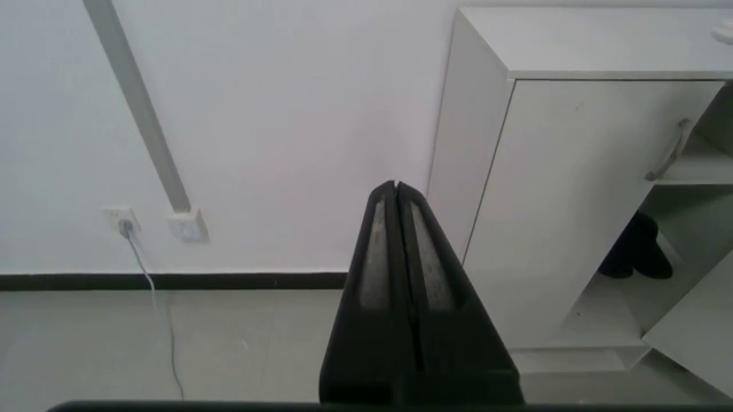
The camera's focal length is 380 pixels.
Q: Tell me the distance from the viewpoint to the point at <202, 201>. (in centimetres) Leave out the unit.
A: 86.6
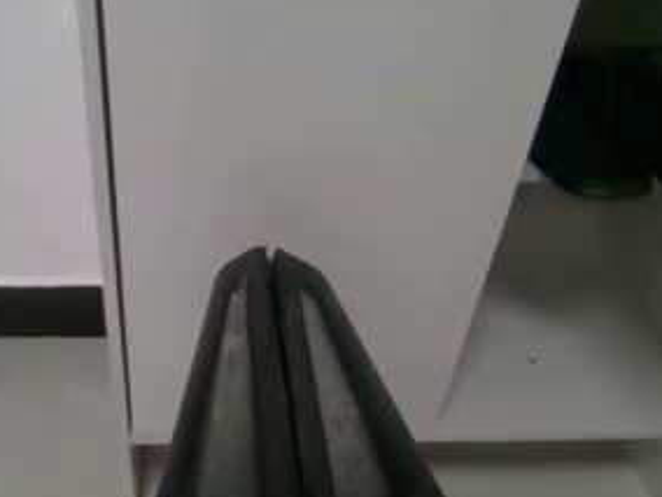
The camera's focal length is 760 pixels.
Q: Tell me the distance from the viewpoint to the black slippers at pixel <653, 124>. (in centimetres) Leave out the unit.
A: 60.5
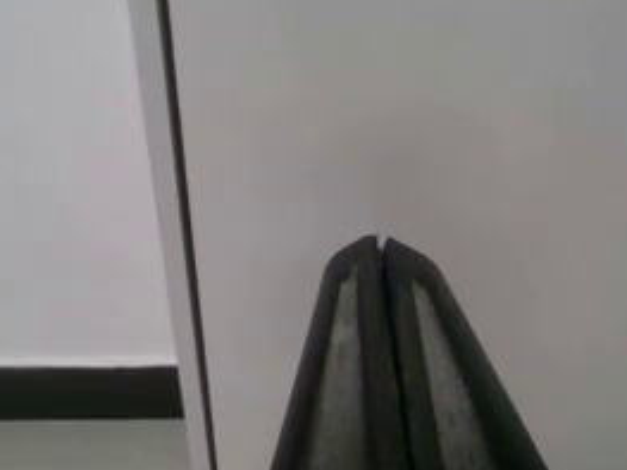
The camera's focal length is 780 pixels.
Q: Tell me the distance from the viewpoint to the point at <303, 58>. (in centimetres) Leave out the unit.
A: 25.7
